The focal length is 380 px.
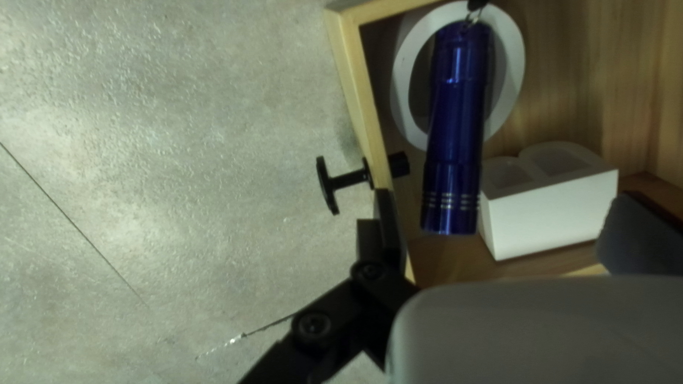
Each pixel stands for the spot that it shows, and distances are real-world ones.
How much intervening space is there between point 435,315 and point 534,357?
0.71 inches

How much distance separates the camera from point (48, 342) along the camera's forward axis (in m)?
0.247

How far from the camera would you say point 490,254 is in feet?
0.720

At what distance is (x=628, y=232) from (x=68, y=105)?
0.827 feet

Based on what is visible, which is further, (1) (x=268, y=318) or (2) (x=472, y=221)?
(1) (x=268, y=318)

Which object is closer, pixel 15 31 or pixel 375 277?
pixel 375 277

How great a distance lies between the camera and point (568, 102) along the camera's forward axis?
0.716 feet

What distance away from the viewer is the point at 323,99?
0.210 m

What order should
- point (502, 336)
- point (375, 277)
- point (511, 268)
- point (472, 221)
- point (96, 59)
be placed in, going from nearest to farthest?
point (502, 336) < point (375, 277) < point (472, 221) < point (96, 59) < point (511, 268)

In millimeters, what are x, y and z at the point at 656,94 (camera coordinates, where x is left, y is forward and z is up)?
(-180, 217, 56)

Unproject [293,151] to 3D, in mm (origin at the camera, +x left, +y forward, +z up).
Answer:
(28, 220, 24)

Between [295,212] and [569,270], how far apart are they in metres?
0.156

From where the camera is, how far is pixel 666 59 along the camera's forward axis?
20.6 centimetres

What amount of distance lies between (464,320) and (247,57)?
0.554 feet

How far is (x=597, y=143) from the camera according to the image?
0.759ft

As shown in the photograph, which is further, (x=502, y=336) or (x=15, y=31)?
(x=15, y=31)

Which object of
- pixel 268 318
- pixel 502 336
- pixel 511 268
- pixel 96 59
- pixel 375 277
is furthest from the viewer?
pixel 268 318

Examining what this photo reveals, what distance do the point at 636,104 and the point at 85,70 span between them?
0.299m

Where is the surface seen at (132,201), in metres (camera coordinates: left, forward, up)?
(0.119, 0.216, -0.005)

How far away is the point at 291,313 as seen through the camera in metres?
0.271

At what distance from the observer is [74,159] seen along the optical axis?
7.91 inches

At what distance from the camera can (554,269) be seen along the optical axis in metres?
0.201

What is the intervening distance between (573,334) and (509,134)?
17.6 cm
